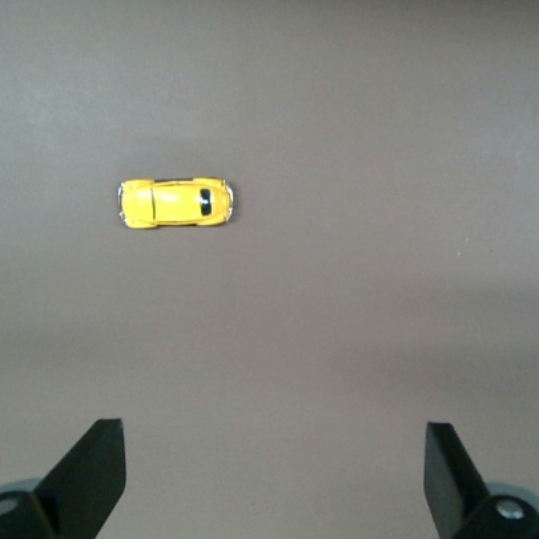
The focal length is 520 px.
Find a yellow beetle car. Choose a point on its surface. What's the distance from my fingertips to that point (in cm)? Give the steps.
Where the fingertips would meet: pixel (279, 434), depth ≈ 16.4 cm
Yellow beetle car: pixel (184, 201), depth ≈ 48.4 cm
Ahead = object depth − fingertip depth = 48.4 − 16.4 = 32.0 cm
Right of the fingertips ≈ -11.1 cm
Down from the fingertips ≈ -10.2 cm
Straight-line distance = √(ahead² + right² + down²) = √(32.0² + (-11.1)² + (-10.2)²) = 35.4 cm
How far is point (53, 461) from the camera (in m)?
0.544
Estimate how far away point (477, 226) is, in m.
0.523
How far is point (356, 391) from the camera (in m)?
0.539
